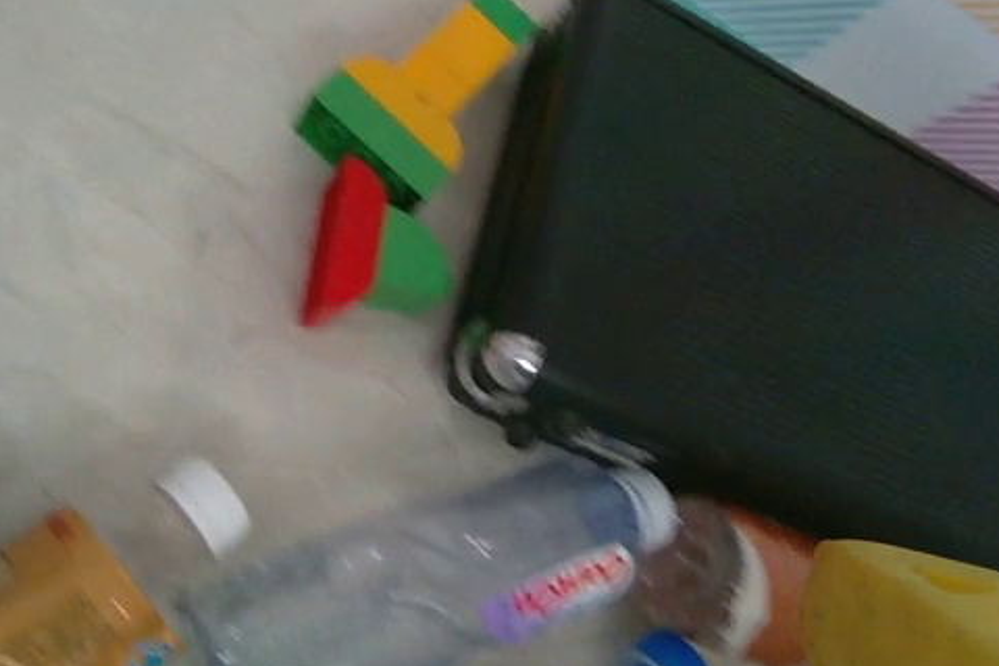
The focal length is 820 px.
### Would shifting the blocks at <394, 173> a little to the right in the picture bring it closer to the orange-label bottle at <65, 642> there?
no

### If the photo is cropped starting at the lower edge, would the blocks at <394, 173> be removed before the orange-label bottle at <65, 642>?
no

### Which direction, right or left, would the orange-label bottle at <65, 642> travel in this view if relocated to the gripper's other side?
right

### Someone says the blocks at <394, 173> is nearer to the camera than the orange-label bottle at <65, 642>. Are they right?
no

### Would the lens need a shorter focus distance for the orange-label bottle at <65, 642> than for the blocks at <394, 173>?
yes

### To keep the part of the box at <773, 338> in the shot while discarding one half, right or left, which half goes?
left

